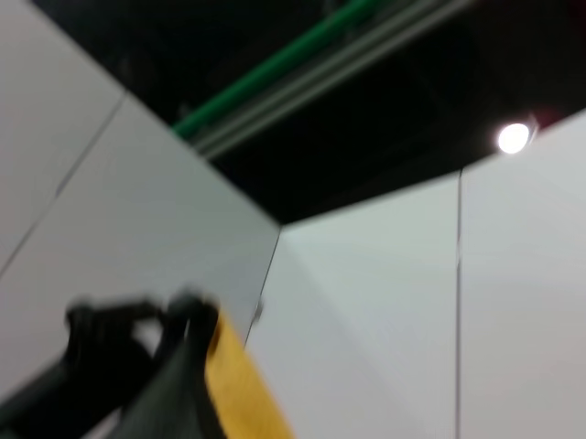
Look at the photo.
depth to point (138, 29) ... 101 inches
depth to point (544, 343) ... 25 inches
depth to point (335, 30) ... 81 inches
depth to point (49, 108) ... 32 inches
